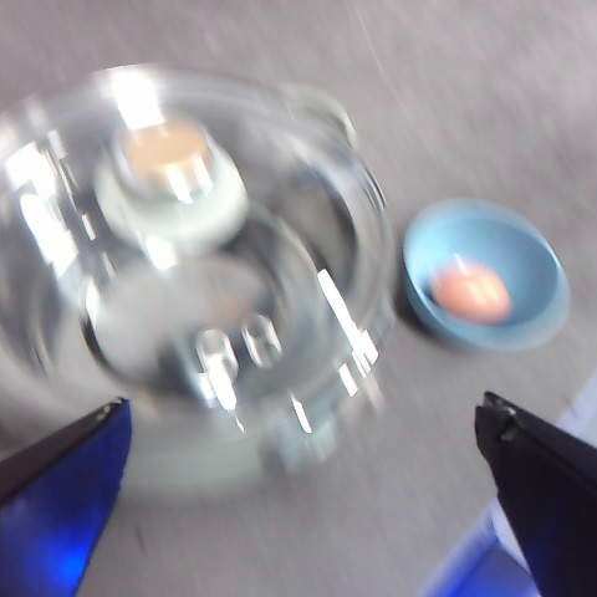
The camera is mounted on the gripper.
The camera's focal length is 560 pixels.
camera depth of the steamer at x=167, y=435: 10.3 in.
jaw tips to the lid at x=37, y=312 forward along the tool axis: 7.9 in.
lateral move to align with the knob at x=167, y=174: 2.5 in to the left.
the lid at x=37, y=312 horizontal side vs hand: Left.
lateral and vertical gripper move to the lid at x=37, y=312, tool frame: 6.3 in to the left, then 2.2 in down.
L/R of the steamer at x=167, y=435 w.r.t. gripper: Left.
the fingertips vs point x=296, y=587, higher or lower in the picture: Higher.
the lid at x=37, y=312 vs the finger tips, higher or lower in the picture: Higher.
